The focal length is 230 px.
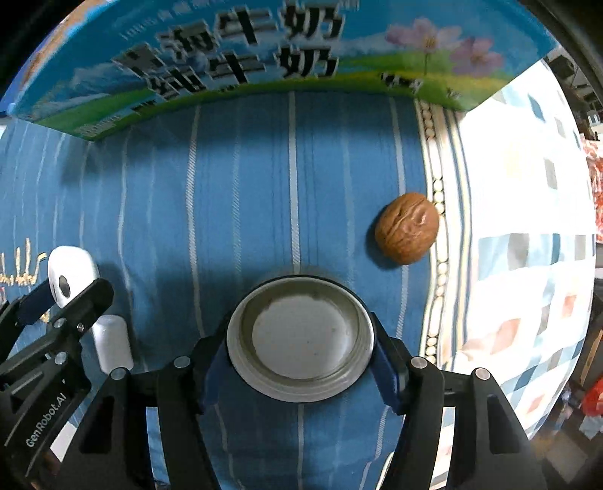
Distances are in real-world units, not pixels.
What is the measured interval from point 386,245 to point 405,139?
0.07m

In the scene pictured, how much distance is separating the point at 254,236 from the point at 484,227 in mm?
162

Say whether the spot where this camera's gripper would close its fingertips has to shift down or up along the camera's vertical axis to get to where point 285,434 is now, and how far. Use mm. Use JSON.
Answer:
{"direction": "down", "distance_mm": 112}

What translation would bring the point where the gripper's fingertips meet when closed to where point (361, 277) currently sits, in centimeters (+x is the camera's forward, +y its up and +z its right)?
(0.8, 2.4, 3.6)

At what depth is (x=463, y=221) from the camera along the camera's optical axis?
0.13 metres

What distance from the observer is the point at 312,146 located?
0.429ft

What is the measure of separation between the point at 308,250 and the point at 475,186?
0.13m

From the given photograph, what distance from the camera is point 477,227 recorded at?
0.13 metres

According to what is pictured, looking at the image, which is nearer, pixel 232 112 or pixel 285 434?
pixel 232 112

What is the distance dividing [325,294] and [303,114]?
11.2 centimetres

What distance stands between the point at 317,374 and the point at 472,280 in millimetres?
127

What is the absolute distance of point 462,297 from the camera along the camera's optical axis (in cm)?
13.4

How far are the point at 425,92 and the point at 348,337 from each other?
0.16 metres

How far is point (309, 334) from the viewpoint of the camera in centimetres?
9.6

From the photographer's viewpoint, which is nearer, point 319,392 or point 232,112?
point 319,392

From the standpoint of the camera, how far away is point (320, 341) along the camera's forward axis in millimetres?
96

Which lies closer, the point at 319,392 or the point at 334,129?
the point at 319,392

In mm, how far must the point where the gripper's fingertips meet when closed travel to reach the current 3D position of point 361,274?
45

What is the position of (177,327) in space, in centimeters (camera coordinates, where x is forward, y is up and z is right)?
(14.4, -5.1, -8.7)

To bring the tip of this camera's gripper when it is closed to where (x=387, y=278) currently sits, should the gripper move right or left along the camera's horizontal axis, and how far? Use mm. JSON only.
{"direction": "right", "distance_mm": 53}

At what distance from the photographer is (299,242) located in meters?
0.14

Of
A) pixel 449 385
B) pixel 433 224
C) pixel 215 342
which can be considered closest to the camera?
pixel 449 385

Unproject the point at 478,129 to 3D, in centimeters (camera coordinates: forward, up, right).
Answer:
(12.0, 9.9, 14.0)

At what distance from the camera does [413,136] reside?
12.6cm

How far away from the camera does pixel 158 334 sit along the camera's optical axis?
0.14 metres

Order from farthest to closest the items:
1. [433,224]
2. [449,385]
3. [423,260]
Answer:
[423,260]
[433,224]
[449,385]

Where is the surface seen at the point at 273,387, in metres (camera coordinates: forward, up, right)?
(0.090, -0.058, -0.012)
